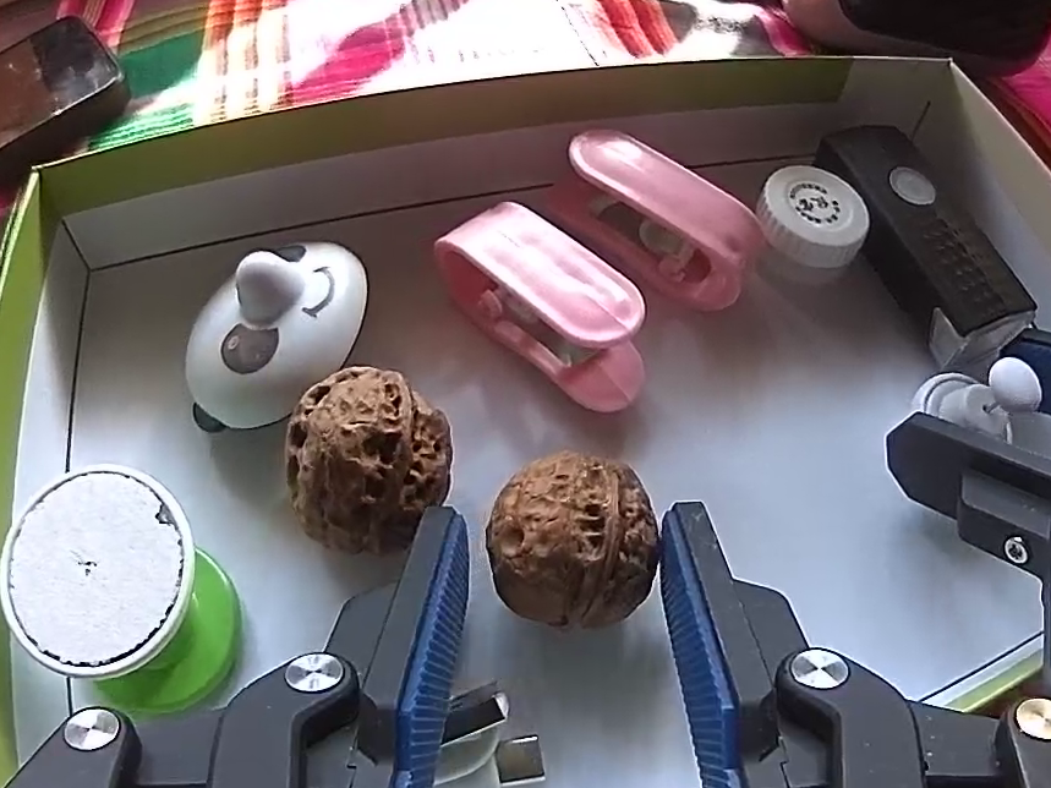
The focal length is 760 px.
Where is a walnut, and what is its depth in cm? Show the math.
Location: (366, 439)
Endpoints: (368, 367), (368, 551)
Size in the image = 551 - 367 = 184 px
Real size ≈ 3.1 cm
Distance from the camera = focal length × real size / size in the image = 760 × 3.1 / 184 = 12.8 cm
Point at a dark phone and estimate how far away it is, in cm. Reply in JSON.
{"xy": [20, 108], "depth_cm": 18.8}
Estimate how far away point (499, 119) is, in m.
0.168
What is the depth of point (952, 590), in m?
0.134
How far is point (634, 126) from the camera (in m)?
0.181
